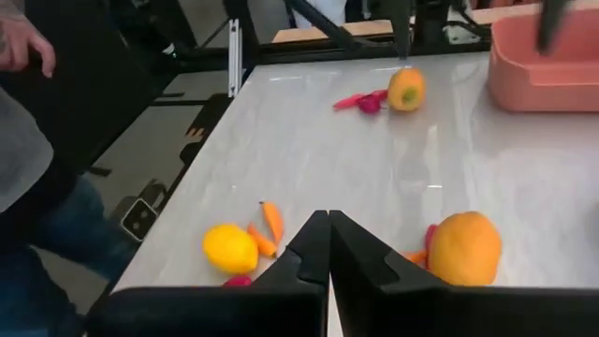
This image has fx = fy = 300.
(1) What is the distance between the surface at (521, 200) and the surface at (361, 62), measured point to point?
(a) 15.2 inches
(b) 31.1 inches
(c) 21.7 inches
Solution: (a)
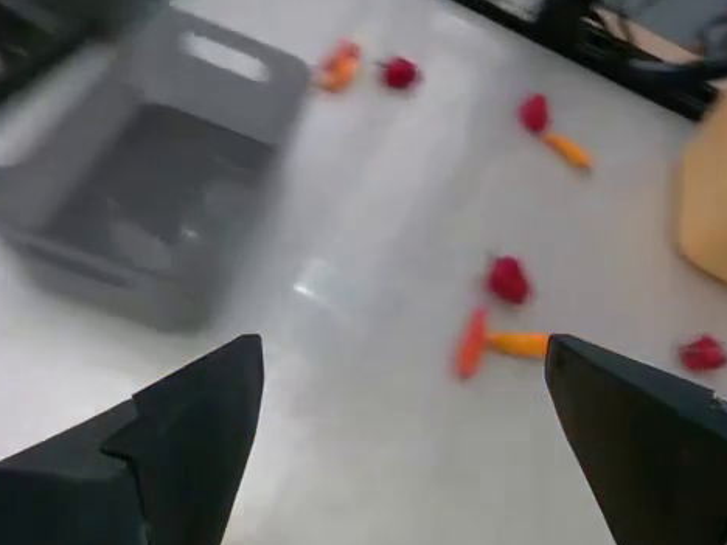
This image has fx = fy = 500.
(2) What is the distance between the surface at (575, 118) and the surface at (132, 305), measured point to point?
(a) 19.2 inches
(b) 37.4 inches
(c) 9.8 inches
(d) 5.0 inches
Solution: (a)
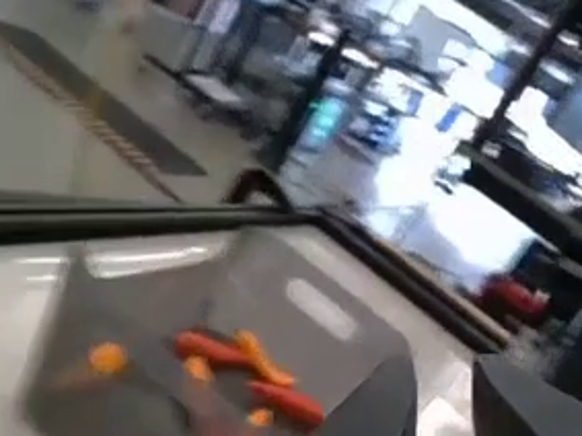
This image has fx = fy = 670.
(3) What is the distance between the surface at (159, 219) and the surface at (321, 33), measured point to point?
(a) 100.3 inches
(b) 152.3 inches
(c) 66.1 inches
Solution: (b)
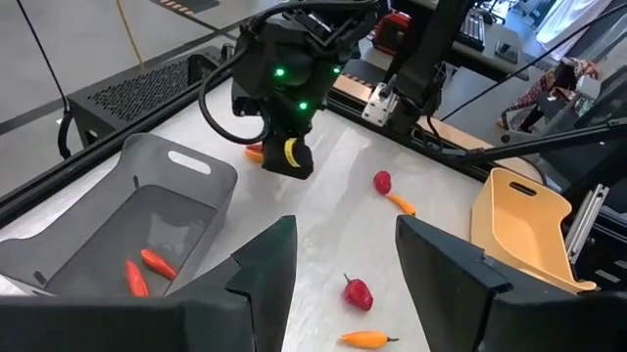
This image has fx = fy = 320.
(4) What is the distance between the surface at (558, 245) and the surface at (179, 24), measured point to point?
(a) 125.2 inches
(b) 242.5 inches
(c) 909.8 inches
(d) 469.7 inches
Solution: (a)
